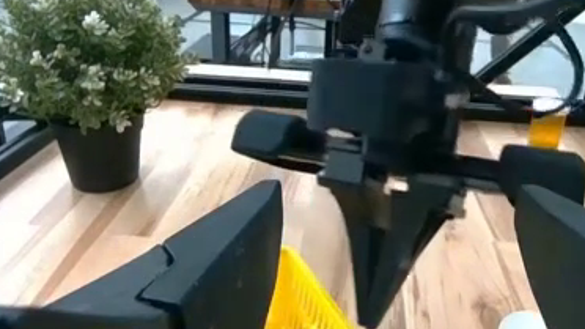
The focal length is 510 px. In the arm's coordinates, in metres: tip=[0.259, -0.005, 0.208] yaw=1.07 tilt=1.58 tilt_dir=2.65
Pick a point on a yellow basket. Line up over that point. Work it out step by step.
Yellow basket: pixel (305, 314)
Spot straight below the gripper: below the picture
Offset right in the picture ~ -0.038 m
Offset up in the picture ~ 0.169 m
Picture right, in the arm's axes = (cos(yaw), sin(yaw)) = (cos(1.07), sin(1.07)) = (0.480, 0.877)
Picture up, in the arm's axes = (-sin(yaw), cos(yaw)) = (-0.877, 0.480)
Move = offset right * picture right + offset up * picture up = -0.038 * (0.480, 0.877) + 0.169 * (-0.877, 0.480) = (-0.166, 0.048) m
Goal = tip + move = (0.259, -0.005) + (-0.166, 0.048) = (0.093, 0.043) m
Length of the move = sqrt((-0.166)**2 + 0.048**2) = 0.173 m
Lined up already (within 0.02 m)? 0.173 >= 0.02, so no
